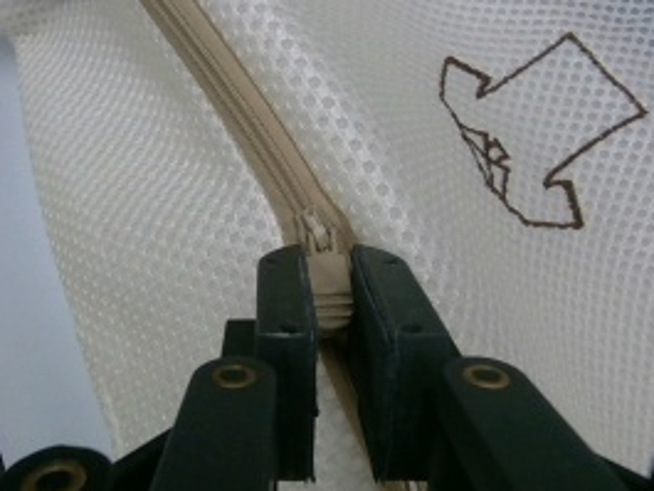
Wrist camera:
(1) I want to know how far pixel (201, 302) is from the camera. Give it in centimeters. Use a full sentence.
Solution: Looking through the camera, pixel (201, 302) is about 10.7 cm away.
(2) Can you tell how far the dark brown outline drawing at (536, 134) is from the camera? Give it in centimeters. Use a full sentence.
Solution: From the lens, the dark brown outline drawing at (536, 134) is about 17.7 cm away.
(3) Work out how far pixel (119, 149) is from the camera's viewpoint. Give it in centimeters. Use a full sentence.
Solution: From the lens, pixel (119, 149) is about 13.4 cm away.
(4) Of pixel (257, 230) and pixel (536, 40), which has the smaller depth? Use a full sentence.
Solution: In the comparison between pixel (257, 230) and pixel (536, 40), the closer to the camera is pixel (257, 230).
(5) Which is the far one, pixel (144, 169) or pixel (13, 363)? Use a full sentence.
Solution: Of the pair pixel (144, 169) and pixel (13, 363), the one farther out is pixel (13, 363).
(6) Find the depth of pixel (600, 425). Give it in centimeters. Use a full sentence.
Solution: The distance from the camera to pixel (600, 425) comes out to 14.9 cm.
